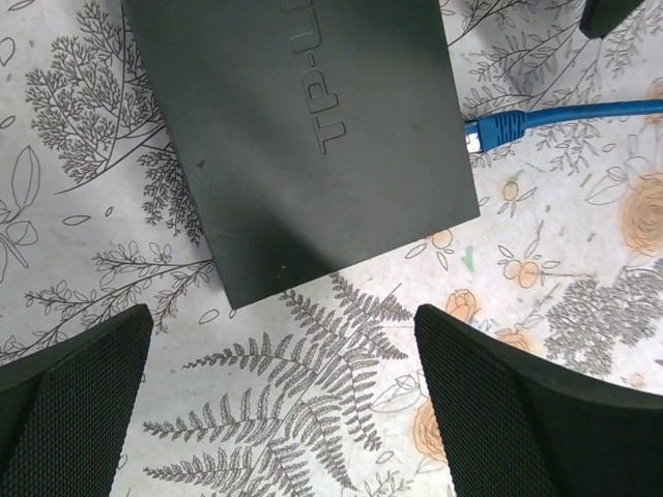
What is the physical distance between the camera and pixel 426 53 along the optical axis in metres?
0.155

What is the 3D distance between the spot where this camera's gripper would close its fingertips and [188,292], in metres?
0.043

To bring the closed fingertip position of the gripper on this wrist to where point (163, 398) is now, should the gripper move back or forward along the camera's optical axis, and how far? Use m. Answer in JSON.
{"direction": "forward", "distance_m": 0.021}

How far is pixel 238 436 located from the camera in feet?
0.598

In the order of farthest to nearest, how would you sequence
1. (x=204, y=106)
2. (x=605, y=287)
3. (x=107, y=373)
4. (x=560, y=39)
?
(x=605, y=287) → (x=560, y=39) → (x=204, y=106) → (x=107, y=373)

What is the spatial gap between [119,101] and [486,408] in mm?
144

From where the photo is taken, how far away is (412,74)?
154 millimetres

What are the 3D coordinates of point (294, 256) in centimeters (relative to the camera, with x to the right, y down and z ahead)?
(-1.3, 0.3, 15.0)

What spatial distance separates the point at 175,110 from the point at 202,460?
0.138 meters

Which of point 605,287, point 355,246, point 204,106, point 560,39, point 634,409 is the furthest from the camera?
point 605,287

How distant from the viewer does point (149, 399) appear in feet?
0.547

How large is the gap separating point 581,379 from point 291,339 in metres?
0.116

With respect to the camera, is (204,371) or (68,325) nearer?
(68,325)

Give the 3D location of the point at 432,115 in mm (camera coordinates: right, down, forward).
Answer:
(35, -46, 160)

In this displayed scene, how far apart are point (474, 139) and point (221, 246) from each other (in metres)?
0.116

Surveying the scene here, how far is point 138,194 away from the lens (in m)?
0.153

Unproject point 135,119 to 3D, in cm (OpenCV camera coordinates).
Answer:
(-6.8, -4.5, 14.9)

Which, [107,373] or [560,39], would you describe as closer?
[107,373]

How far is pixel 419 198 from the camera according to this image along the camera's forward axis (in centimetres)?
16.3

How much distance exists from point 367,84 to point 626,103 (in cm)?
14.2

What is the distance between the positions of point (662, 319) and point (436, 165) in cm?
18.3

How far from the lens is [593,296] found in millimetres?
236

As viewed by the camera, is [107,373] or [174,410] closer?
[107,373]

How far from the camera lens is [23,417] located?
0.072 meters

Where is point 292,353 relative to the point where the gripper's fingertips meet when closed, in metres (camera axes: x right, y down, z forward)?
(-0.001, 0.023, 0.036)

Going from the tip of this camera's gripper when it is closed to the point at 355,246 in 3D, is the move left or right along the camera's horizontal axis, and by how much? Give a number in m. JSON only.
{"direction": "right", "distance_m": 0.024}

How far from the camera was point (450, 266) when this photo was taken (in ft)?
0.668
